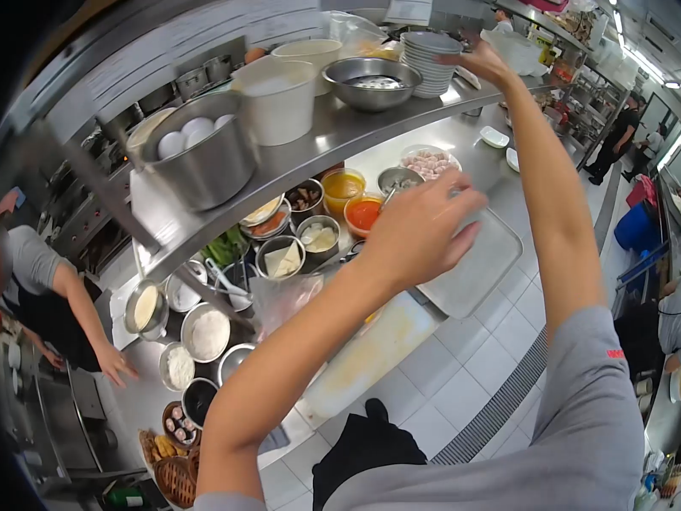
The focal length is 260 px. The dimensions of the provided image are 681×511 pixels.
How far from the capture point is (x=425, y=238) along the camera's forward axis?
0.21m

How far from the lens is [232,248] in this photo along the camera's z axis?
64.6cm

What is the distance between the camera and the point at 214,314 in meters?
0.66

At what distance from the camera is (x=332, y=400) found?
0.57 metres

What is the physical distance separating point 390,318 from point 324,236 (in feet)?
1.00

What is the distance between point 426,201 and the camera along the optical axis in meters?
0.22

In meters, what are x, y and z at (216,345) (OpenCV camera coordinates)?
(-0.346, 0.238, 0.631)

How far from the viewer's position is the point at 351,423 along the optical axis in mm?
767

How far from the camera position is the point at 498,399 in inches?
46.37

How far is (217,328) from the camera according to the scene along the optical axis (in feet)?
2.16

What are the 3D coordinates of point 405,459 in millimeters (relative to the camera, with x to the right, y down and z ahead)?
(164, 569, 550)

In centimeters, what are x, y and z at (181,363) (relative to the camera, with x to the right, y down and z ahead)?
(-44.0, 27.7, 56.9)

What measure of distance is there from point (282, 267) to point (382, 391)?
3.461 feet

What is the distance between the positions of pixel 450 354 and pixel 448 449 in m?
0.59

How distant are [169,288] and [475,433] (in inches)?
64.77

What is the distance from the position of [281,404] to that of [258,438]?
0.05 metres

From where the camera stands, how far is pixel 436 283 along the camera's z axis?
0.69 m
